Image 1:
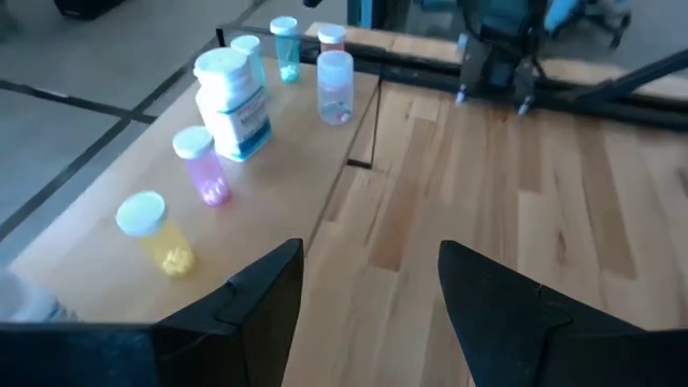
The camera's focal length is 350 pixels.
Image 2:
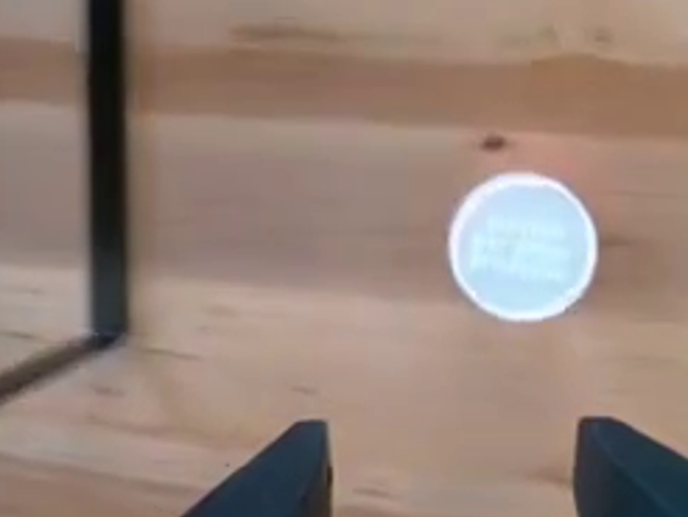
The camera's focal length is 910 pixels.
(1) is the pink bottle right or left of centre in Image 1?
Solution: Left.
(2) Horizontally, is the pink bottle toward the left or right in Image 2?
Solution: Right.
